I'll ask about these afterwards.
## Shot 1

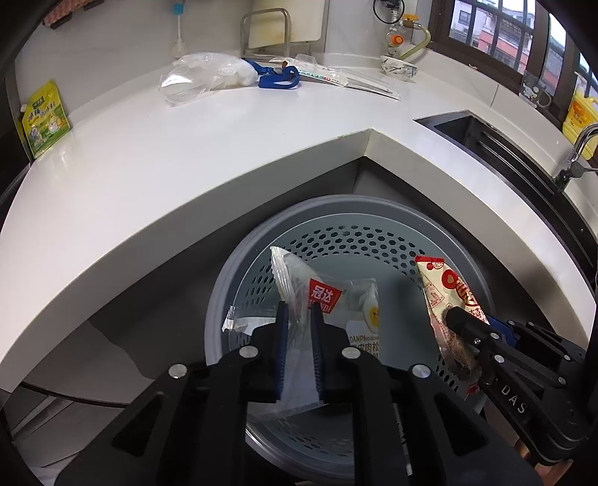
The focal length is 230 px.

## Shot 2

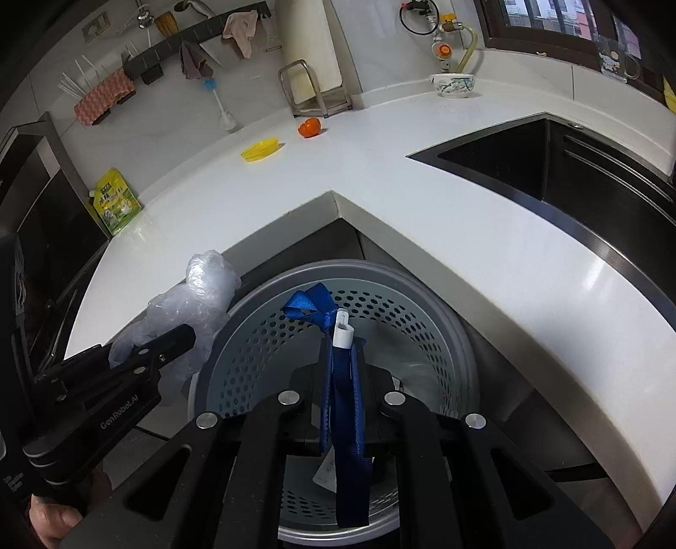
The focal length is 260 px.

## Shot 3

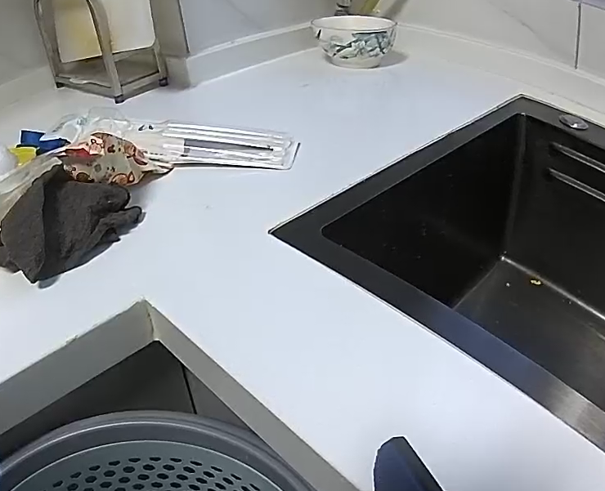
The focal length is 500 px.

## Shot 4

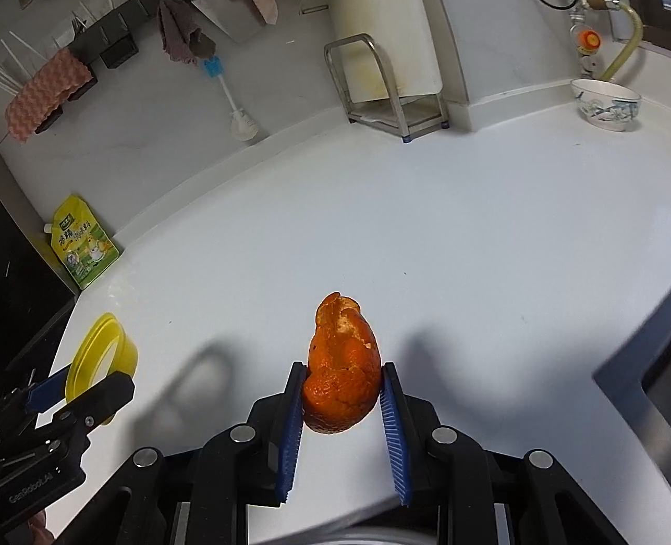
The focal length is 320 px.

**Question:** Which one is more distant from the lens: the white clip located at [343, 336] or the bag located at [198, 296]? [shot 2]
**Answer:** The bag

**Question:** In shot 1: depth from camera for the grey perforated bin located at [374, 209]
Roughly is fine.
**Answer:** 23 centimeters

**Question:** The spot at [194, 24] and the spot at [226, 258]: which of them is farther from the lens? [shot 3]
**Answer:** The spot at [194, 24]

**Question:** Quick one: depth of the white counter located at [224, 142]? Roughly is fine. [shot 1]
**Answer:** 16 centimeters

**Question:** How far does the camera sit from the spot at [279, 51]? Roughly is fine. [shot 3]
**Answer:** 70 centimeters

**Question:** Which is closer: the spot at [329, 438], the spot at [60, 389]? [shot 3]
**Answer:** The spot at [329, 438]

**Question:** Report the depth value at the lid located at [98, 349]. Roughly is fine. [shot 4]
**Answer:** 18 centimeters

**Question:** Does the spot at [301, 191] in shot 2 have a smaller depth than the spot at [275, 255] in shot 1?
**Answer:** No

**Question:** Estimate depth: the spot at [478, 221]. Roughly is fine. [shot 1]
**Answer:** 16 centimeters

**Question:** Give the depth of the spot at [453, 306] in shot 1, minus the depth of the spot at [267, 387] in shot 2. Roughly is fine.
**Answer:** -18 centimeters

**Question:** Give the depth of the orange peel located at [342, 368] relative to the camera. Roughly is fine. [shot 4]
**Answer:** 10 centimeters

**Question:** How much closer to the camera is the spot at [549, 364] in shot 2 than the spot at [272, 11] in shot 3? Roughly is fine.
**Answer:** 58 centimeters

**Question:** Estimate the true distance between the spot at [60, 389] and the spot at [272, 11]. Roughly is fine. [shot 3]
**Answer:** 60 centimeters

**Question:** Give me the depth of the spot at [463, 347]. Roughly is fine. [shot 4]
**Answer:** 17 centimeters

